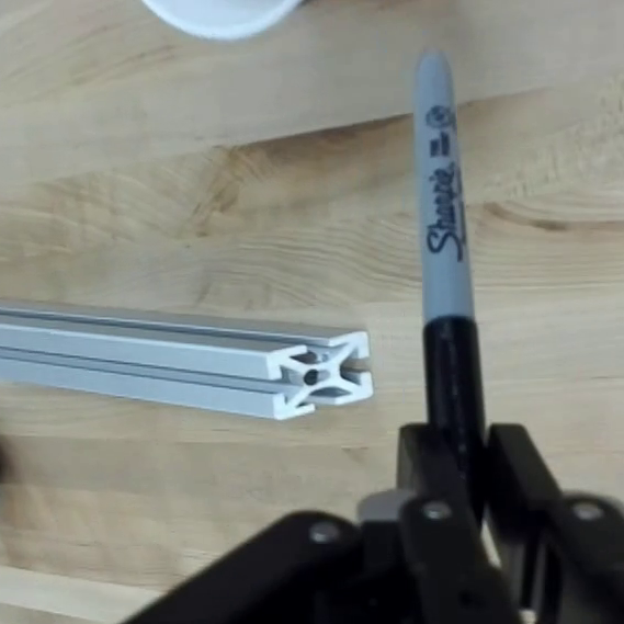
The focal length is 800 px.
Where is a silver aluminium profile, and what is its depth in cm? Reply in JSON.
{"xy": [256, 369], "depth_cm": 39.8}
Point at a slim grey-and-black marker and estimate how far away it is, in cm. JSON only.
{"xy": [451, 330], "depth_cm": 17.8}
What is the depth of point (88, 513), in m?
0.585
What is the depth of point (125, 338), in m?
0.436
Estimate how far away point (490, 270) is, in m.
0.361
